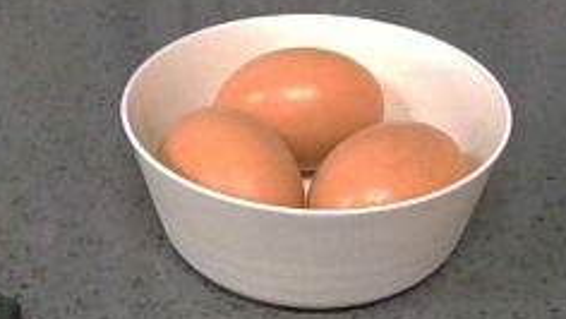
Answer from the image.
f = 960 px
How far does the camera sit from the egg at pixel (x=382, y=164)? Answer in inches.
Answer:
It's about 10.4 inches away.
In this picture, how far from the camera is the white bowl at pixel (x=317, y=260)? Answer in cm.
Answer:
The white bowl at pixel (x=317, y=260) sits about 25.5 centimetres away.
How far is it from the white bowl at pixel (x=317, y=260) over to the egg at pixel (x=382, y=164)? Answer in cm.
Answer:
I'd say 3.3 centimetres.
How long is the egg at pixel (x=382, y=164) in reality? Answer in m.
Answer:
My estimate is 0.042 metres.
